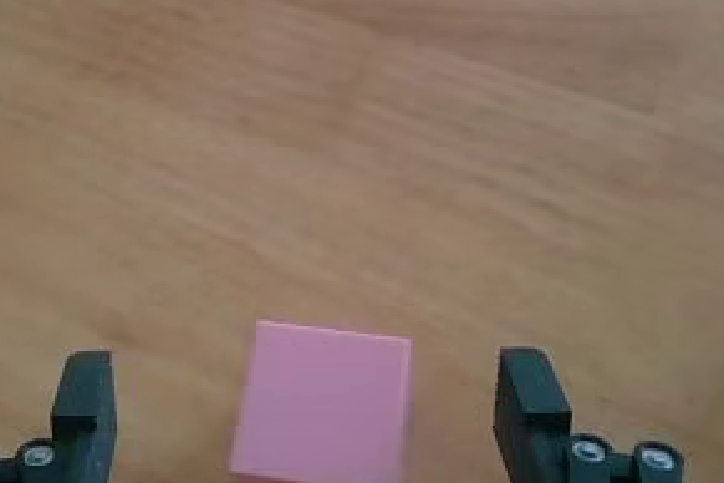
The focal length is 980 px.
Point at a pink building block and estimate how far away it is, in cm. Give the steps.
Pixel: (324, 412)
Edges: (241, 420), (404, 440)
Size in pixels = √((404 - 241)² + (440 - 420)²) = 164 px
Real size ≈ 3.0 cm
Depth = focal length · real size / size in pixels = 980 · 3.0 / 164 = 17.9 cm
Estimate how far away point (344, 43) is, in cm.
27.4
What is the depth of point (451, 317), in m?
0.220
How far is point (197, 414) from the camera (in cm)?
21.4
